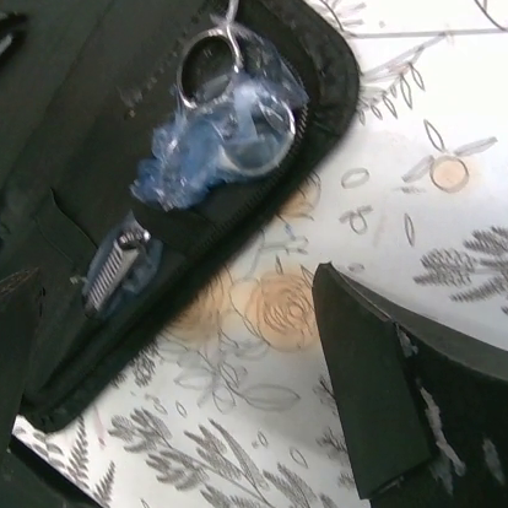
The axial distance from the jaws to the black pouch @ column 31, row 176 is 7.8 centimetres.
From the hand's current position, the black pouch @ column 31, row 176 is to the left.
